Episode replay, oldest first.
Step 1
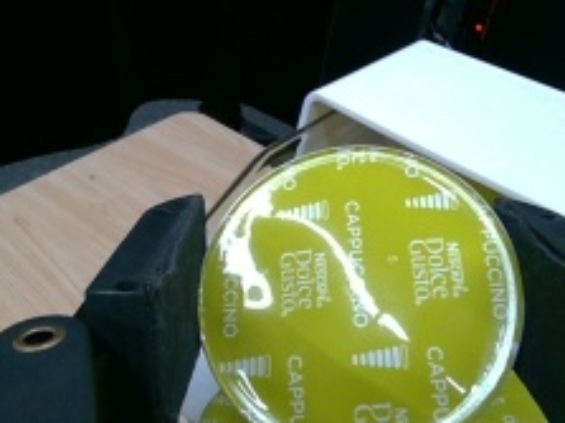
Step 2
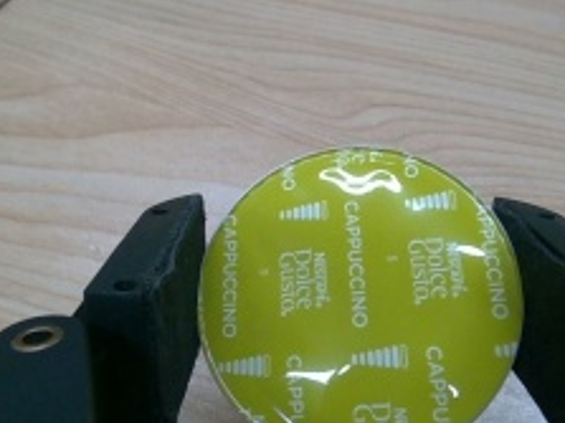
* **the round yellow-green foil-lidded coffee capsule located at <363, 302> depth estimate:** 7.6 cm
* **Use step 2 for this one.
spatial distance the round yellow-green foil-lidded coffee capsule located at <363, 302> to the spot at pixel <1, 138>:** 14.3 cm
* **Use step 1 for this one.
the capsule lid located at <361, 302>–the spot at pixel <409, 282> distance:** 0.7 cm
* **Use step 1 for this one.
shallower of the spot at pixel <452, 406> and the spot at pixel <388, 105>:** The spot at pixel <452, 406>
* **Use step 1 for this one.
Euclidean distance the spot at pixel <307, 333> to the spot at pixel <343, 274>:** 0.9 cm
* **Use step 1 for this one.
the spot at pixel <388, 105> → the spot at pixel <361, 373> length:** 9.9 cm
